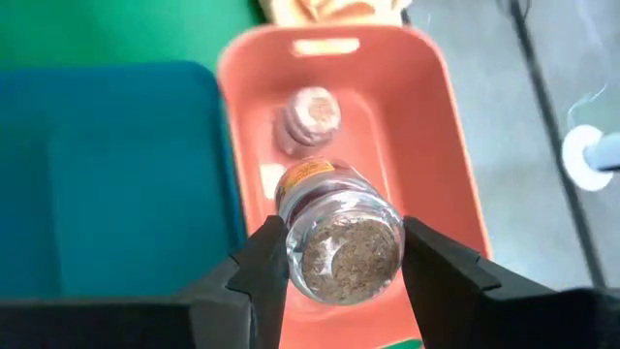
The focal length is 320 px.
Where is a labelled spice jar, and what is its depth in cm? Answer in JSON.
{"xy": [345, 237], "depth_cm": 8.6}
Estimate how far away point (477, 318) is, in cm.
6.1
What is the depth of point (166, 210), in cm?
22.4
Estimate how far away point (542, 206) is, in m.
1.319
